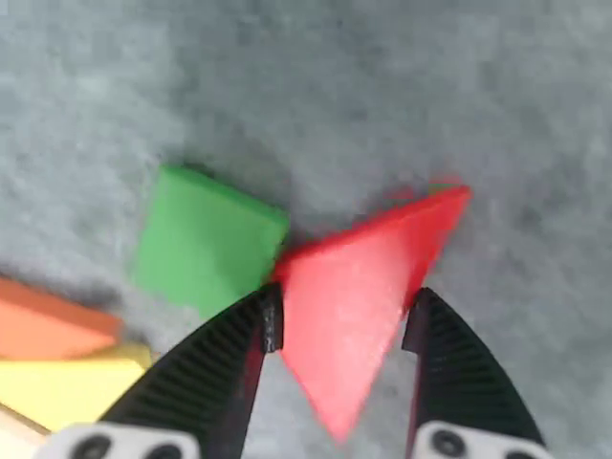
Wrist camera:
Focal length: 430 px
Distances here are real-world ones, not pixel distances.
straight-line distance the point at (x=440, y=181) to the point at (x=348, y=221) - 2.7cm
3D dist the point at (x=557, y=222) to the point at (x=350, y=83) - 7.0cm
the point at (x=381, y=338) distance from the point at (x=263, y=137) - 6.8cm
